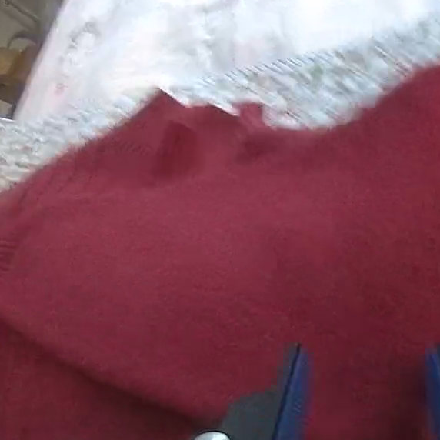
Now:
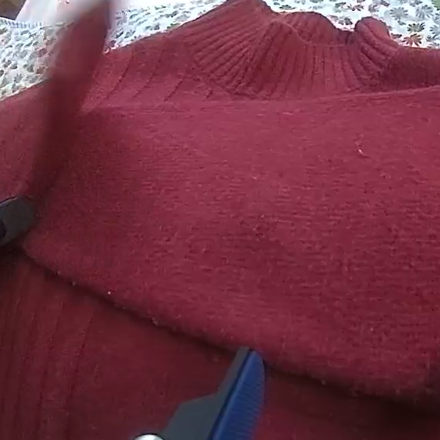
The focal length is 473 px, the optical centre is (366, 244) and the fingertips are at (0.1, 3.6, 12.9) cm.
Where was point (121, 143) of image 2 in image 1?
[52, 233]
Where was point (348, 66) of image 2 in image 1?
[225, 147]
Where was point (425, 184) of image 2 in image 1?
[205, 251]
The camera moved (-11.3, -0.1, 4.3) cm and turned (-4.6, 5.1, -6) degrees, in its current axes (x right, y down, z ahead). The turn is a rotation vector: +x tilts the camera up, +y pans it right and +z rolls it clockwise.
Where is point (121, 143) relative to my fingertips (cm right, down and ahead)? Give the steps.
In image 1: (52, 233)
Lens distortion: too large to triangulate
Depth ≈ 20.4 cm
Right of the camera ≈ -11.9 cm
Down from the camera ≈ -4.9 cm
Offset = (right, down, depth) - fingertips = (-11.9, -4.9, 20.4) - (0.1, 3.6, 12.9) = (-12.0, -8.5, 7.5) cm
Between the fingers? no
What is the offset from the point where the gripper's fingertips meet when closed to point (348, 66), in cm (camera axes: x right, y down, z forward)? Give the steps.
In image 1: (225, 147)
Lens distortion: significant, but it mostly cancels in the depth
Corrected for the turn = (225, 147) rotated by (4.6, -5.1, 6) degrees = (188, 86)
Disparity in x = 188 - 348 = -160 px
Pixels from centre = 188 - 366 = -178 px
Depth = (focal length × move right - pixels from centre × move ahead) / disparity = (473 × (-11.3) - (-178) × 4.3) / (-160) = (-5344.9 - (-765.4)) / (-160) = -4579.5 / (-160) = 28.6 cm
Right of the camera ≈ -1.1 cm
Down from the camera ≈ -11.3 cm
Offset = (right, down, depth) - fingertips = (-1.1, -11.3, 28.6) - (0.1, 3.6, 12.9) = (-1.2, -14.9, 15.7) cm
Between the fingers? no
